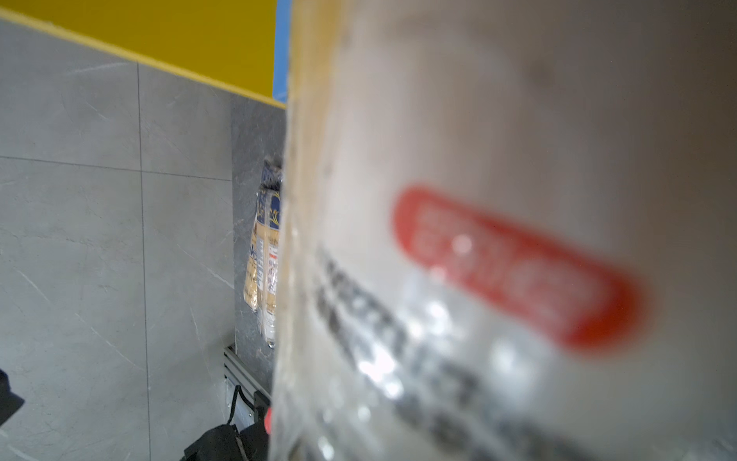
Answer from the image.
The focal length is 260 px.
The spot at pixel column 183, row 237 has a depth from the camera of 25 inches.
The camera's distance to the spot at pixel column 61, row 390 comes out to 19 inches.
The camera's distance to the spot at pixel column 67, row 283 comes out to 19 inches.
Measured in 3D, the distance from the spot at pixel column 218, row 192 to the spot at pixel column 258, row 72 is 24 inches.
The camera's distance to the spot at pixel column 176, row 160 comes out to 24 inches.
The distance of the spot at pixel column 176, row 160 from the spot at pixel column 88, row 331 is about 16 inches.
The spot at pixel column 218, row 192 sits 27 inches from the camera.
